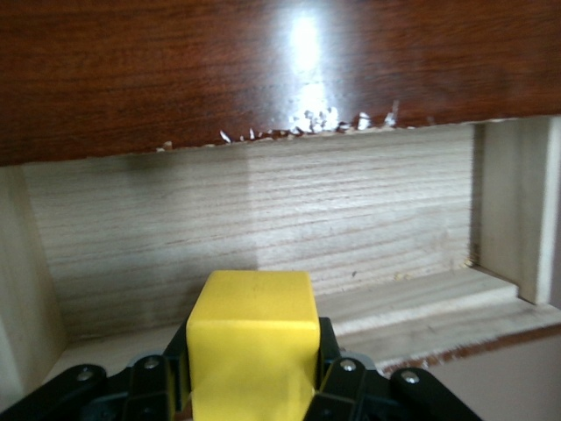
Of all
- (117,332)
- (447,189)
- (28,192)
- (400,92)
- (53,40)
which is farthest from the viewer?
(447,189)

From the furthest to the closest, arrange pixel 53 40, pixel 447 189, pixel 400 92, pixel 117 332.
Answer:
pixel 447 189, pixel 117 332, pixel 400 92, pixel 53 40

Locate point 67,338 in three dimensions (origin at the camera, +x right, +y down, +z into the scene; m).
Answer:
(-0.138, 0.081, 0.215)

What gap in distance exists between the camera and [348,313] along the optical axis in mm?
220

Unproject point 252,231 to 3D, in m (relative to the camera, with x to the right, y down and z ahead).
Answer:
(-0.020, 0.013, 0.226)

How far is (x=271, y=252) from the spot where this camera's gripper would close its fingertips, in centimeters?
7.5

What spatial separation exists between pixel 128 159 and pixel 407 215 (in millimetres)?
191

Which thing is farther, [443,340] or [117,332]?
[117,332]

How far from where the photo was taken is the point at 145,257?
21.6 cm

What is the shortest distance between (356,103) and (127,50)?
86 mm

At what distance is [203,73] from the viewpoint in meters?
0.122

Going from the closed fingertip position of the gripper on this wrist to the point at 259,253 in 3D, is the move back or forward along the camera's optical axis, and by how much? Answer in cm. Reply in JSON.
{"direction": "forward", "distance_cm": 6.7}

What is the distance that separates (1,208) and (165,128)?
114 mm

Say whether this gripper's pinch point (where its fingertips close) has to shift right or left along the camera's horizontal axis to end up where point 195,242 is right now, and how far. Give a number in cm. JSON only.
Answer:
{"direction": "left", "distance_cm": 4.6}

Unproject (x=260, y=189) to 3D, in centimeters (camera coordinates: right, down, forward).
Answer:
(-1.4, -1.5, 22.2)

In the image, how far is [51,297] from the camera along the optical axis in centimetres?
20.4

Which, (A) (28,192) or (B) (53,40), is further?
(A) (28,192)

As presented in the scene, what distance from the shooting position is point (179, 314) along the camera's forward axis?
8.97 inches

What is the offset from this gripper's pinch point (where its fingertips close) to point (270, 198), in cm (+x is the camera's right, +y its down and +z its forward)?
(0.3, -6.8, 6.0)

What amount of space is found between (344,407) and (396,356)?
0.117m

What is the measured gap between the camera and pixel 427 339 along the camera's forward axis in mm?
201

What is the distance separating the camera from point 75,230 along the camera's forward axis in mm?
204

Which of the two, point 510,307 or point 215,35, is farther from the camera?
point 510,307

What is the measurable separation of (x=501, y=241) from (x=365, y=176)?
0.111 meters

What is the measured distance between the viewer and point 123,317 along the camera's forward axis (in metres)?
0.221

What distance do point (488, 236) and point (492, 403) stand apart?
0.989ft

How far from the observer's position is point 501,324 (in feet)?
0.685
